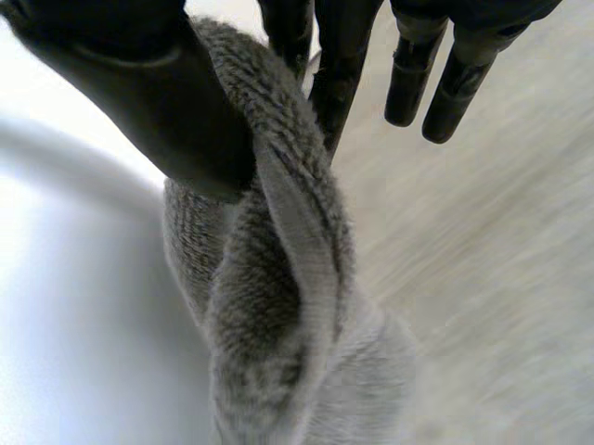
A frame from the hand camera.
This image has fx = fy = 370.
Seen from the camera, of the spot at pixel column 374, row 121 and the spot at pixel column 431, row 318 the further one is the spot at pixel column 374, row 121.
The estimated depth of the spot at pixel column 588, row 93 from the camera is 57.4 cm.
The spot at pixel column 495, row 108 has a depth from the camera of 64.9 cm.
The spot at pixel column 590, row 172 has a depth from the camera of 54.2 cm.
The z-distance from the camera to the spot at pixel column 562, row 88 is 59.7 cm.
The distance from the spot at pixel column 590, row 172 to the spot at pixel column 374, row 121 is 38.9 cm.
The estimated distance from the spot at pixel column 573, row 130 to the spot at pixel column 495, row 108 is 12.5 cm.
The spot at pixel column 573, row 130 is at a depth of 57.2 cm.
